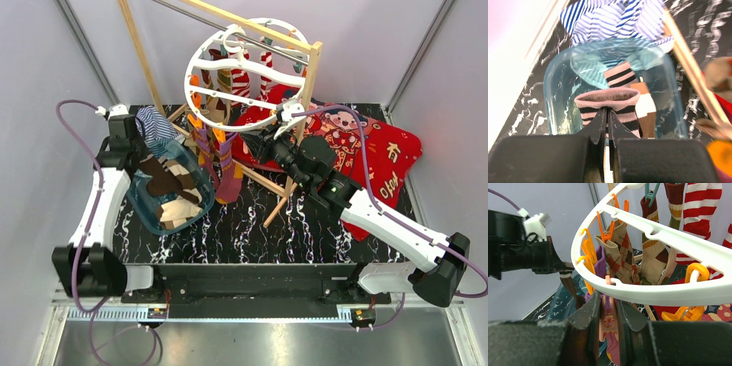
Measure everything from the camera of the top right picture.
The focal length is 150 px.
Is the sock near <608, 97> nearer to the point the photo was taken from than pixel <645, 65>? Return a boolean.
true

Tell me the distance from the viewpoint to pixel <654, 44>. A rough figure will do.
12 inches

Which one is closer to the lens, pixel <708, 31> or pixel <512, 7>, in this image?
pixel <512, 7>

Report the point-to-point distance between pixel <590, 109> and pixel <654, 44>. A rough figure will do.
9 inches

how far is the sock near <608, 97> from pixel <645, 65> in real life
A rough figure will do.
9 inches

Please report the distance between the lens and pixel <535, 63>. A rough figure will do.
14 inches

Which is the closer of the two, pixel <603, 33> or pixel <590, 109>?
pixel <590, 109>

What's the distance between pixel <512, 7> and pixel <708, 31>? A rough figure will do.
19 inches

